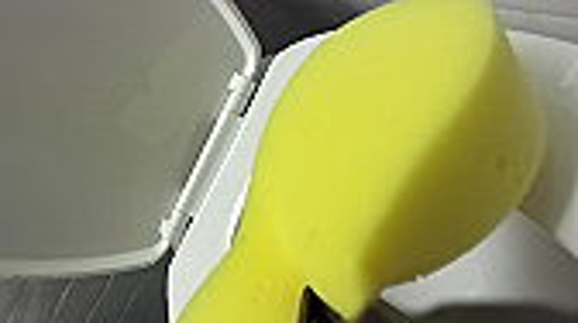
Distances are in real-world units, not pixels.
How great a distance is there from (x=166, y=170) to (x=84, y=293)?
0.578 meters

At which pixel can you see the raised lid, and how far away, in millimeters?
(104, 121), 298 millimeters

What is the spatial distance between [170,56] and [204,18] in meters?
0.051

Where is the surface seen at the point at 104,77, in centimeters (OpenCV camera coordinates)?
(-16.7, -8.3, 28.4)

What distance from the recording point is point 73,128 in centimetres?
28.7

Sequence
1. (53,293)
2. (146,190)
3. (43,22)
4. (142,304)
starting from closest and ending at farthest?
(43,22) → (146,190) → (53,293) → (142,304)

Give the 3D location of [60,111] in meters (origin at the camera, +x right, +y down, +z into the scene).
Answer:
(-0.205, -0.049, 0.277)

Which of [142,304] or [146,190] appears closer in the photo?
[146,190]

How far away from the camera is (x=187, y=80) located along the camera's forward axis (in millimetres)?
318

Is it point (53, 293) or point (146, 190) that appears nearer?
point (146, 190)

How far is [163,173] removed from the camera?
0.342 metres

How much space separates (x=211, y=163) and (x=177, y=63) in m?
0.112

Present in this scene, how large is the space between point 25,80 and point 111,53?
2.88 inches

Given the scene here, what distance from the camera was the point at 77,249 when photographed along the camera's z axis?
1.060ft

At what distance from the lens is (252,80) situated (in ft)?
1.097

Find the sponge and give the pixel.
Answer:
[387,163]

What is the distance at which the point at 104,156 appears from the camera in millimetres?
309

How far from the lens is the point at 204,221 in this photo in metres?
0.340

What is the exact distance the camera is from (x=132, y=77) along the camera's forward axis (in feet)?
0.965
